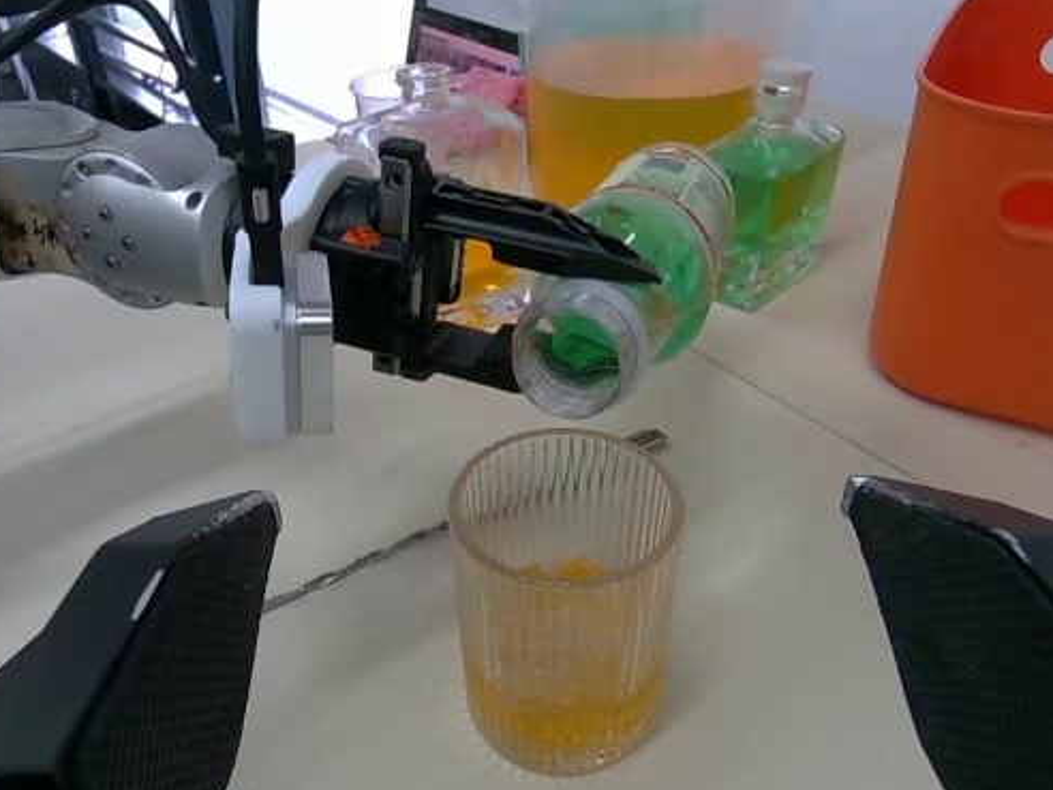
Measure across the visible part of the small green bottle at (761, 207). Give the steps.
True span ≈ 13.6 cm
Edge pixels: (739, 306), (795, 62)
Span in the image = √((795 − 739)² + (306 − 62)²) = 250 px
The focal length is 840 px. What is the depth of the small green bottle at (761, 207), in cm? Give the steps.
Distance = focal length × true span / span in the image = 840 × 13.6 / 250 = 45.7 cm
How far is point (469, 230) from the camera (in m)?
0.271
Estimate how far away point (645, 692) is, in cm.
26.6
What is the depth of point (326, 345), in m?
0.246
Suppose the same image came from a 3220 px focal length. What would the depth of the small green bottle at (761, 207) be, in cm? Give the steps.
Distance = focal length × true span / span in the image = 3220 × 13.6 / 250 = 175.2 cm
